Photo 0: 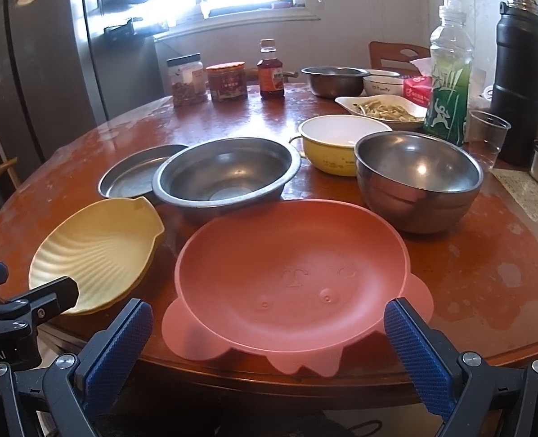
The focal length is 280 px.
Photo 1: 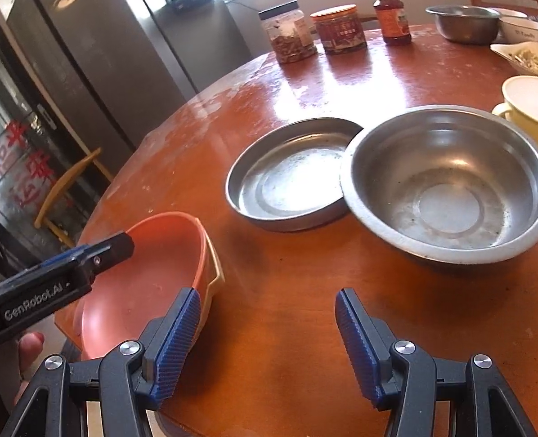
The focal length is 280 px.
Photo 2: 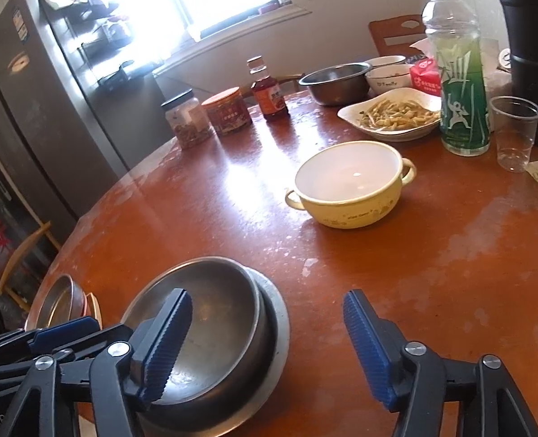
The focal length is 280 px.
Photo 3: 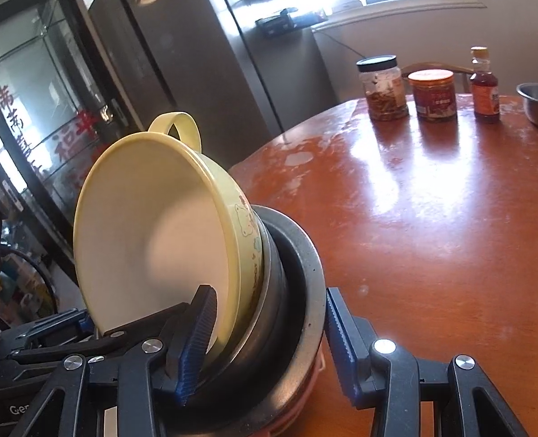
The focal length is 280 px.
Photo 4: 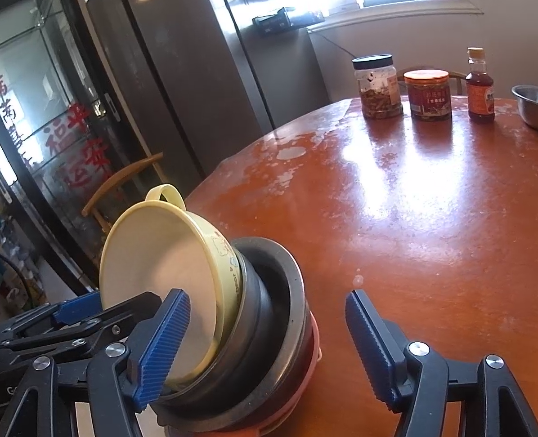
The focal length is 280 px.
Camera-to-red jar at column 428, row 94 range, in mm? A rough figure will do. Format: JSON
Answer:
{"result_mm": 446}
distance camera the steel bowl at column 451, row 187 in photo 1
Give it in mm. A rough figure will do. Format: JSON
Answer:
{"result_mm": 175}
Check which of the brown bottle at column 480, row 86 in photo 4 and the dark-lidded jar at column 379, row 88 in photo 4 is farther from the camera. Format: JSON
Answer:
{"result": "dark-lidded jar"}
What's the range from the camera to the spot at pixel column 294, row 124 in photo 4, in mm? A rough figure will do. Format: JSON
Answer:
{"result_mm": 699}
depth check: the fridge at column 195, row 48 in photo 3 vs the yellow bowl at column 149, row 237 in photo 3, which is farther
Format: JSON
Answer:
{"result": "fridge"}
